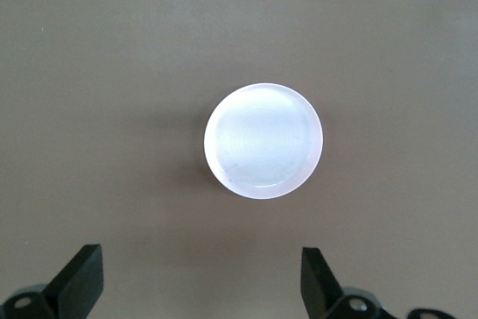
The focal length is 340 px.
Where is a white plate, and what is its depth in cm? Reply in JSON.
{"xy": [263, 139], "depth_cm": 54.3}
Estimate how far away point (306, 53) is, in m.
0.522
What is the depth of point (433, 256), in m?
0.603
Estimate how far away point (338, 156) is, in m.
0.558
